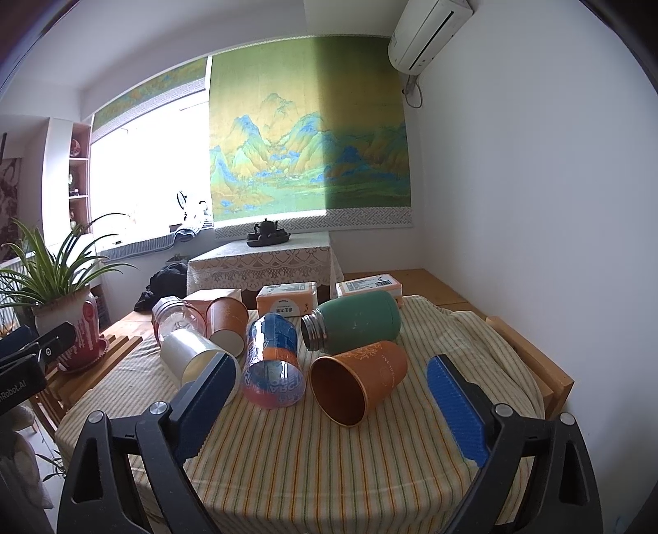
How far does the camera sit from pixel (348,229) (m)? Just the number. 1.780
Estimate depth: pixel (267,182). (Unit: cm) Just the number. 166.4
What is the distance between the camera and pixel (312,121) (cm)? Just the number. 152.5
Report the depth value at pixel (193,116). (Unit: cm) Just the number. 199.1
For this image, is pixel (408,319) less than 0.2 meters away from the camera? No.
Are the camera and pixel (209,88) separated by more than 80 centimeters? Yes.
